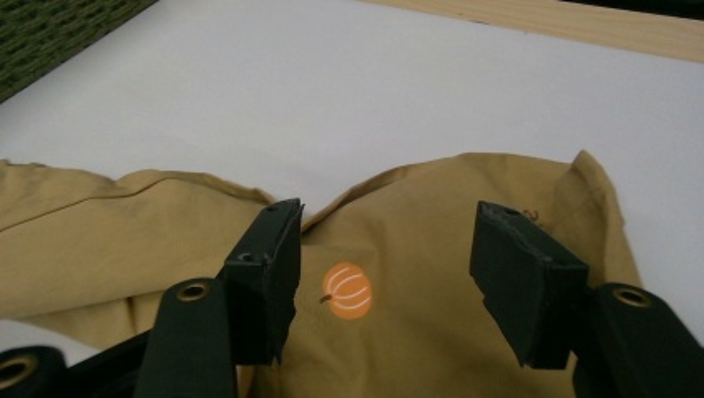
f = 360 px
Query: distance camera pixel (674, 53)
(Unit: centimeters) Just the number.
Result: 28.7
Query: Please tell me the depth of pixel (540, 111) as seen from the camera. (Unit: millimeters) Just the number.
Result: 245
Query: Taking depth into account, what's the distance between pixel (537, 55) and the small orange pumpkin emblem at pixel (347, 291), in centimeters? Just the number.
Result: 23.9
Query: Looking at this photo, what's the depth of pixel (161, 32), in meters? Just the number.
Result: 0.383
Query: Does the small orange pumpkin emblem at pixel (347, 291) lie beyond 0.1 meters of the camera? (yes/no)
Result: Yes
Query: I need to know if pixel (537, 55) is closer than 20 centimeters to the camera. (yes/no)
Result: No
